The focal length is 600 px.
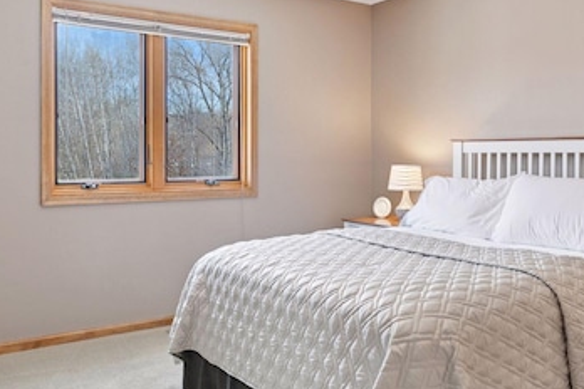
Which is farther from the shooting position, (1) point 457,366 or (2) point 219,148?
(2) point 219,148

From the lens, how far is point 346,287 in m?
2.10

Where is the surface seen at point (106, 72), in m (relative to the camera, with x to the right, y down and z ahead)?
(-1.21, -0.79, 3.85)

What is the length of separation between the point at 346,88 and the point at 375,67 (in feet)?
1.07

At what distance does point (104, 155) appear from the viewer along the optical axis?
3874mm

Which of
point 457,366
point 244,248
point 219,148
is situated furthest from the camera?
point 219,148

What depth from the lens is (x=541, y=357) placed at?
78.8 inches

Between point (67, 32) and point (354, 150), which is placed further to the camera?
point (354, 150)

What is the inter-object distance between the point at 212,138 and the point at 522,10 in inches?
89.0

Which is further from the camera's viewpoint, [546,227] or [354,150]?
[354,150]

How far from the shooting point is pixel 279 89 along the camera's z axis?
4.50 meters

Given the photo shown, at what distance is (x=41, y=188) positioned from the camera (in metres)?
3.55

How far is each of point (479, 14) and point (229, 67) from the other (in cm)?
180

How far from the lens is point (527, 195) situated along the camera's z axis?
3.12m

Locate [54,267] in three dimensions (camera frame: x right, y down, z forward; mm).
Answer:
(-1433, 437, 3625)

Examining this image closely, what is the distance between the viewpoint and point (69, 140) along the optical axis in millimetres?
3732

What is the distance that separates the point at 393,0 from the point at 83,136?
2.65m

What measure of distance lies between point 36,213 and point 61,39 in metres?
1.08

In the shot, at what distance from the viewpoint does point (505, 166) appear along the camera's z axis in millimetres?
3912

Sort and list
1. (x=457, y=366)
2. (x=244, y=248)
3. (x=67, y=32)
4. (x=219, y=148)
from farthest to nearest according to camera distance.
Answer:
(x=219, y=148), (x=67, y=32), (x=244, y=248), (x=457, y=366)

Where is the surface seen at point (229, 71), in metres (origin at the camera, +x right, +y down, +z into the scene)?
(-0.46, -0.91, 4.37)

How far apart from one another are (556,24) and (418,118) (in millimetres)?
1246

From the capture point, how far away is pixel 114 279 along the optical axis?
3850mm
